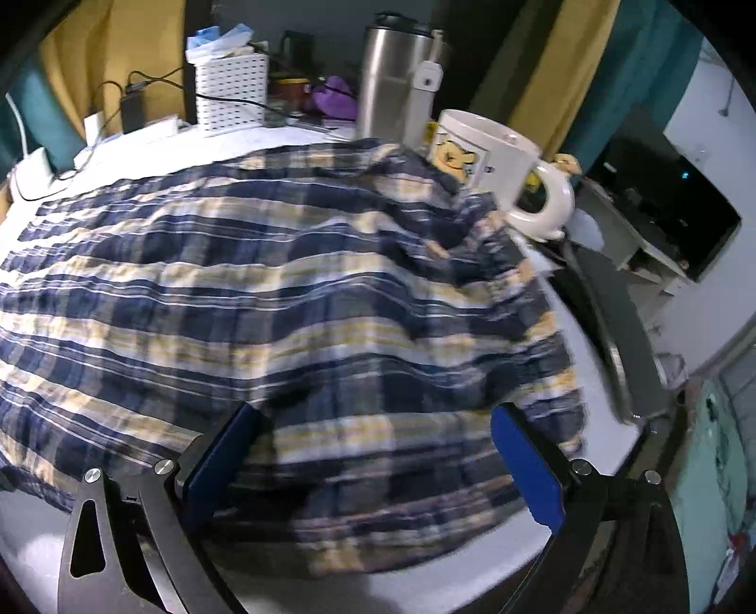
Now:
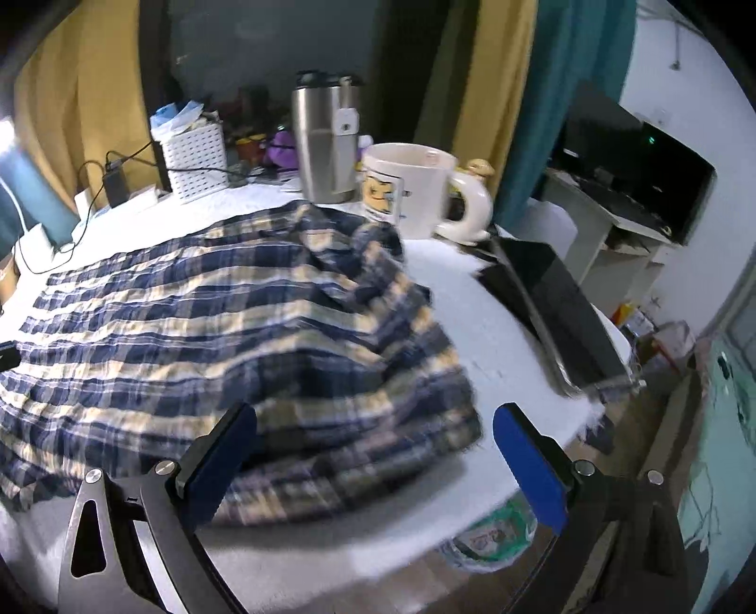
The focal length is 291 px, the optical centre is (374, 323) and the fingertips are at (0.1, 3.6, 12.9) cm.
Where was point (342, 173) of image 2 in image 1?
[411, 131]
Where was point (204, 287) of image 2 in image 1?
[228, 222]
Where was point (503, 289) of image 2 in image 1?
[575, 297]
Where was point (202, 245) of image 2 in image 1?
[234, 176]
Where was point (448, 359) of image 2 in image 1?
[566, 379]
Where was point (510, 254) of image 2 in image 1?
[579, 261]
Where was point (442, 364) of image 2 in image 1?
[559, 385]
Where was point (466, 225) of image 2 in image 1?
[542, 220]
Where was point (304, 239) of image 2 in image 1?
[383, 185]
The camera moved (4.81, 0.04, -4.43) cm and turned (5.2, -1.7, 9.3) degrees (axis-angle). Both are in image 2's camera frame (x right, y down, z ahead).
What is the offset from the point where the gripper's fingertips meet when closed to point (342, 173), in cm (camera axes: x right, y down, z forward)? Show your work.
Match in image 1: (411, 131)
Lens distortion: too large to triangulate
Estimated depth: about 29.3 cm
Right of the camera: about -3.7 cm
Down from the camera: about -16.9 cm
From the fingertips = (right, down, depth) - fingertips = (-3.7, -16.9, 29.3) - (0.1, 3.6, 12.9) = (-3.8, -20.5, 16.4) cm
Between the fingers? no
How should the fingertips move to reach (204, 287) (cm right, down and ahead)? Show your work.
Match in image 1: (228, 222)
Lens distortion: too large to triangulate
Estimated depth: about 20.0 cm
Right of the camera: about -13.4 cm
Down from the camera: about -2.8 cm
From the fingertips = (right, down, depth) - fingertips = (-13.4, -2.8, 20.0) - (0.1, 3.6, 12.9) = (-13.5, -6.4, 7.1) cm
Between the fingers? no
